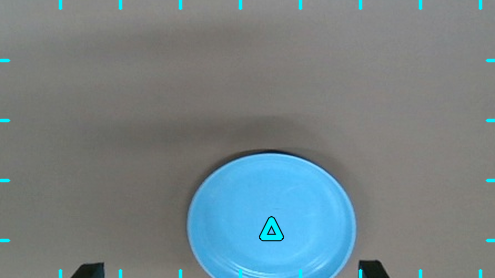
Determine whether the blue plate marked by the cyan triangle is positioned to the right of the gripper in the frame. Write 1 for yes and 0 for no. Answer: 1
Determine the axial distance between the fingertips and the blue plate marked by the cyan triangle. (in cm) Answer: 35.5cm
